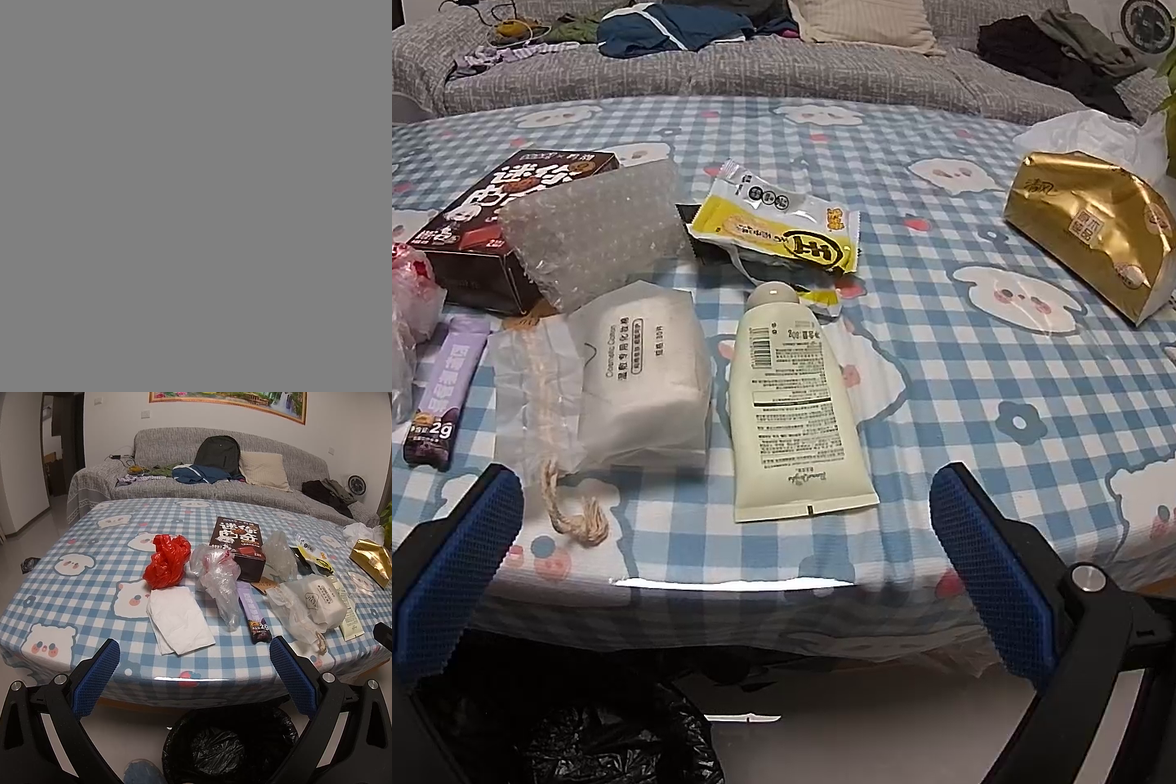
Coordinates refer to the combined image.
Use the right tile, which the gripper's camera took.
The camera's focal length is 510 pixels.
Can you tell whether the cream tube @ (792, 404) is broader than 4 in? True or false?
False.

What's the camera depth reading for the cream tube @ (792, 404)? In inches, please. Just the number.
9.1

